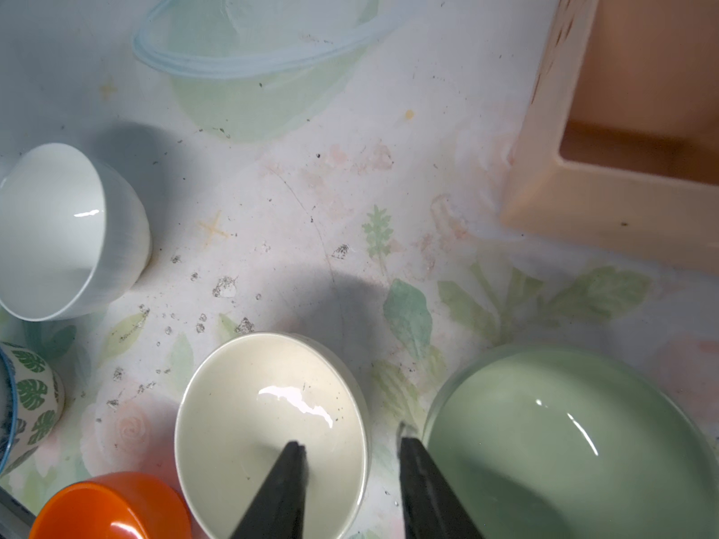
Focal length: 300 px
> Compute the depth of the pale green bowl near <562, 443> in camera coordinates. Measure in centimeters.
18.8 centimeters or so.
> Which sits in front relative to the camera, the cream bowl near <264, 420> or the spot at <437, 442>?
The spot at <437, 442> is nearer the lens.
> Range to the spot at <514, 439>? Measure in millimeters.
Approximately 193 millimeters.
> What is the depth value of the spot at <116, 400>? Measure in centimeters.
Estimated at 25.2 centimeters.
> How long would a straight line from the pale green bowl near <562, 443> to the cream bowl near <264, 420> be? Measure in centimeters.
I'd say 19.5 centimeters.
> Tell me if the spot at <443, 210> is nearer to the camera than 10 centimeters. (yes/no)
no
